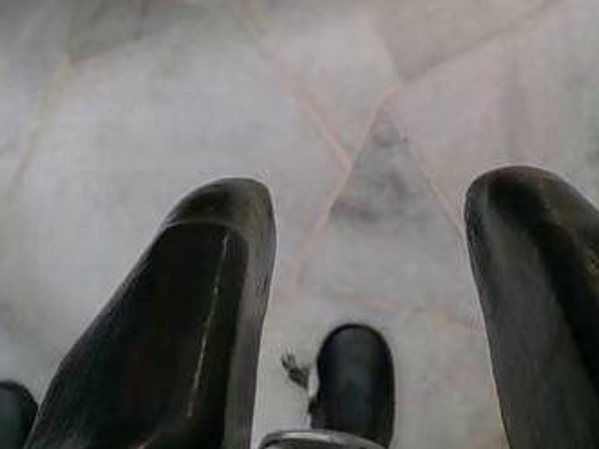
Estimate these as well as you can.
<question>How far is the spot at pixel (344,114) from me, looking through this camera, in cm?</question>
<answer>Around 68.9 centimetres.</answer>
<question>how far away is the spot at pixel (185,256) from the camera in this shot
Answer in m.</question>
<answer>That's 0.075 metres.</answer>
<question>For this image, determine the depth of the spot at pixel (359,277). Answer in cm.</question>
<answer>The camera is 67.3 centimetres from the spot at pixel (359,277).</answer>
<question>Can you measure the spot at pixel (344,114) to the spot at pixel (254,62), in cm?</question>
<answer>Approximately 10.1 centimetres.</answer>
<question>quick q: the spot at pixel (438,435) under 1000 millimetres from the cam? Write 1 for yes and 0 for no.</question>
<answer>1</answer>
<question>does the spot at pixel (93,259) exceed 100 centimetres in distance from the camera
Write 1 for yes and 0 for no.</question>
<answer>0</answer>
